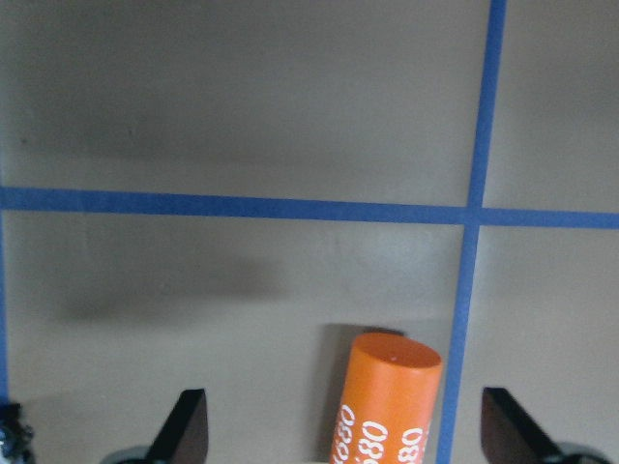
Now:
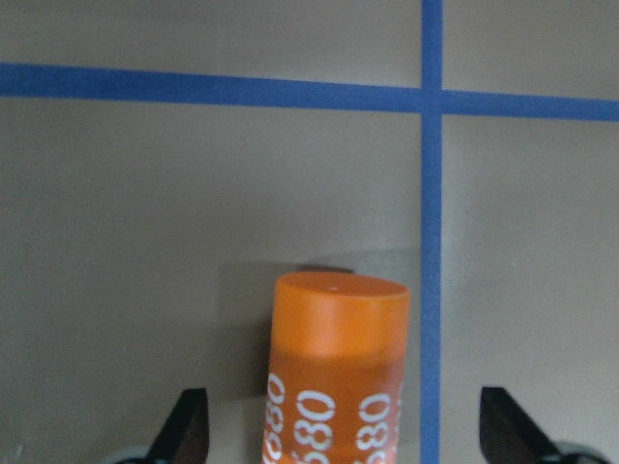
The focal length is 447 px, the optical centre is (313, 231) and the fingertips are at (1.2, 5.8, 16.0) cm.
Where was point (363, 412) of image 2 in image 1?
[404, 438]
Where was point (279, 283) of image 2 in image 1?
[353, 346]
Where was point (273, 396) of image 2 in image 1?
[345, 420]
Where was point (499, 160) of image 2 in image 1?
[521, 259]
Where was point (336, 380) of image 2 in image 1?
[389, 417]
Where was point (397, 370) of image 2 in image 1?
[429, 413]
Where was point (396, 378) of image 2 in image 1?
[427, 418]
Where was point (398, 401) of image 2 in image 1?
[427, 432]
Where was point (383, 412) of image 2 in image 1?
[417, 439]
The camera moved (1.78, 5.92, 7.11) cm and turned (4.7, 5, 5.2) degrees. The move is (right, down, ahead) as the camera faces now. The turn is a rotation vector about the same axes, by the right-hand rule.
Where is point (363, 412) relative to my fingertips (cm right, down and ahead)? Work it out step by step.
In image 1: (404, 438)
Lens distortion: small
Corrected for the turn = (404, 438) rotated by (-4.7, -5, -5.2) degrees = (387, 473)
Shift in y = 473 - 412 = 61 px
Pixels from centre = 473 - 231 = 242 px
Depth = (focal length * move down - pixels from centre * move ahead) / shift = (447 * 5.92 - 242 * 7.11) / 61 = (2646.24 - 1720.62) / 61 = 925.62 / 61 = 15.2 cm
Right of the camera = (x - centre x) * depth / focal length = (363 - 313) * 15.2 / 447 = 1.7 cm
Down from the camera = (y - centre y) * depth / focal length = (412 - 231) * 15.2 / 447 = 6.2 cm
From the fingertips = (right, down, depth) - fingertips = (1.7, 6.2, 15.2) - (1.2, 5.8, 16.0) = (0.5, 0.4, -0.8) cm
Between the fingers? yes
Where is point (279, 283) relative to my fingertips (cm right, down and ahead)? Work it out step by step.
In image 1: (353, 346)
Lens distortion: small
Corrected for the turn = (353, 346) rotated by (-4.7, -5, -5.2) degrees = (327, 383)
Shift in y = 383 - 283 = 100 px
Pixels from centre = 383 - 231 = 152 px
Depth = (focal length * move down - pixels from centre * move ahead) / shift = (447 * 5.92 - 152 * 7.11) / 100 = (2646.24 - 1080.72) / 100 = 1565.52 / 100 = 15.7 cm
Right of the camera = (x - centre x) * depth / focal length = (279 - 313) * 15.7 / 447 = -1.2 cm
Down from the camera = (y - centre y) * depth / focal length = (283 - 231) * 15.7 / 447 = 1.8 cm
From the fingertips = (right, down, depth) - fingertips = (-1.2, 1.8, 15.7) - (1.2, 5.8, 16.0) = (-2.4, -4.0, -0.3) cm
Between the fingers? no
